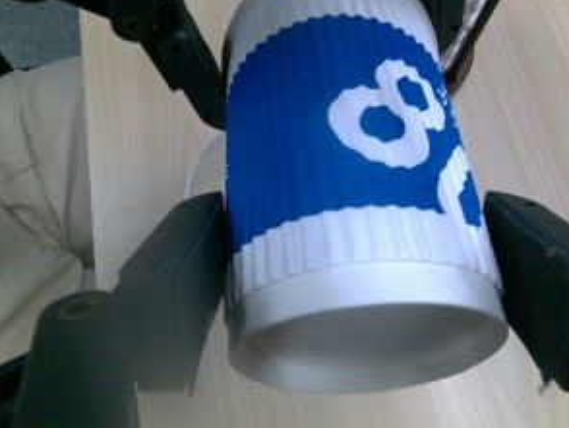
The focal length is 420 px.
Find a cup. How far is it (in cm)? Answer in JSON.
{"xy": [362, 301], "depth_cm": 6.1}
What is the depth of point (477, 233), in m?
0.076
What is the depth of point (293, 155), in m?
0.074
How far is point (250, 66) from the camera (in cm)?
9.0
